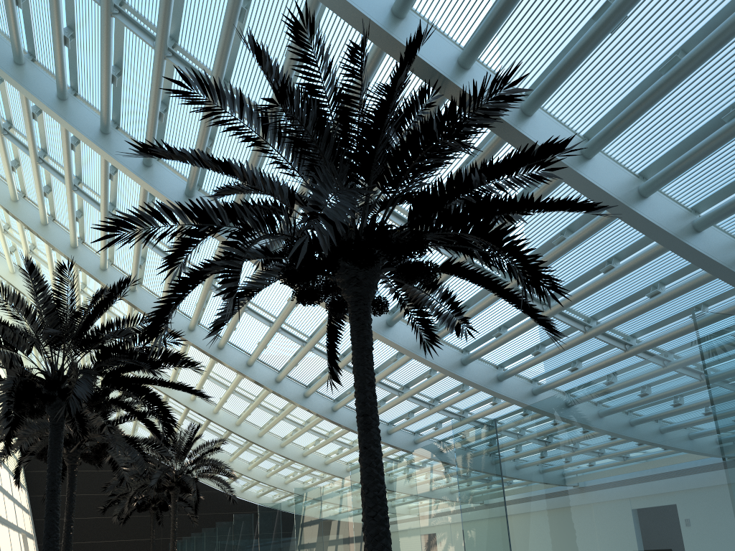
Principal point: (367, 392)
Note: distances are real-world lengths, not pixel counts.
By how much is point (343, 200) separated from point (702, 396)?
3069mm

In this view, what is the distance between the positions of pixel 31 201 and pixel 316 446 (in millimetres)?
11872

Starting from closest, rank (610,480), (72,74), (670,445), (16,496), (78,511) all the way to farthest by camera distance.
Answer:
(670,445)
(610,480)
(72,74)
(16,496)
(78,511)

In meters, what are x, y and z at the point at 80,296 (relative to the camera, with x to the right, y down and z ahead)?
(-9.35, -3.11, 20.40)

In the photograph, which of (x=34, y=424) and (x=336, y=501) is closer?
(x=336, y=501)

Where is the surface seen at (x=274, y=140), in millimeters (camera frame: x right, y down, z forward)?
(-922, -2497, 6207)

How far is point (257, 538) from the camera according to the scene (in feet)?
52.2

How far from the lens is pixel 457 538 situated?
6968 millimetres

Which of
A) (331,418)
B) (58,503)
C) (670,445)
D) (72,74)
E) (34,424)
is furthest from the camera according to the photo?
(331,418)

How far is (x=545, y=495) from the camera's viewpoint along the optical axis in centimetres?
561

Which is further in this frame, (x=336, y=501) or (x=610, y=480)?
(x=336, y=501)

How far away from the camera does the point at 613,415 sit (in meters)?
4.90

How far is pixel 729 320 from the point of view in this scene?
148 inches

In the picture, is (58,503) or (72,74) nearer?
(58,503)

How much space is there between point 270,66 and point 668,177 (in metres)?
5.01

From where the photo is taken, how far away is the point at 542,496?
18.5 feet

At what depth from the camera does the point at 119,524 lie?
3224cm

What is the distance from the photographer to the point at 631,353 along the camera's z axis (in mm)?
11704

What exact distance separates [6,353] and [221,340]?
6.99 meters

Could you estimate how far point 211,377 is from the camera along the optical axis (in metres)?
21.0

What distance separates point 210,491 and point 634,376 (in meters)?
33.0

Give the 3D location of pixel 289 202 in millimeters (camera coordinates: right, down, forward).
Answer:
(-818, -1989, 6575)

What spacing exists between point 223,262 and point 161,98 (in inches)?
277
